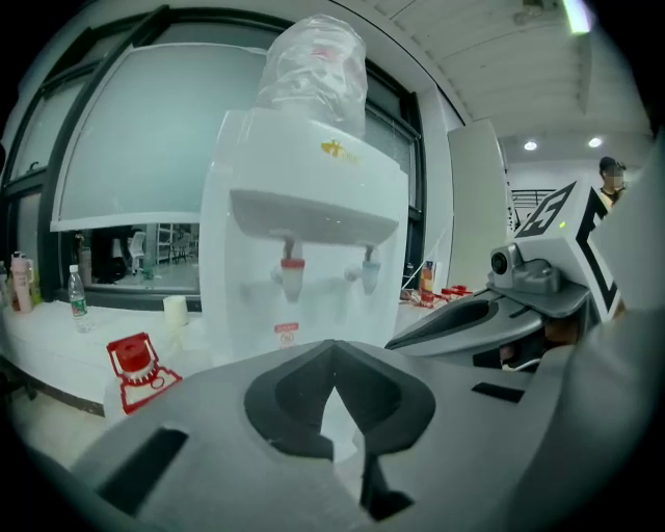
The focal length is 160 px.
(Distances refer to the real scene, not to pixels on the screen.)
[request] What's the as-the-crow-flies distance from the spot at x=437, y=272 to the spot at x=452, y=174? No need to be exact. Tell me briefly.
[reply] I'd say 33 inches.
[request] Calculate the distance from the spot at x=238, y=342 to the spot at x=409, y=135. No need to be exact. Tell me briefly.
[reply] I'd say 73 inches.
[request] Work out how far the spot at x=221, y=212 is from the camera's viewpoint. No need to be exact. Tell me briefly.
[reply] I'd say 5 inches.
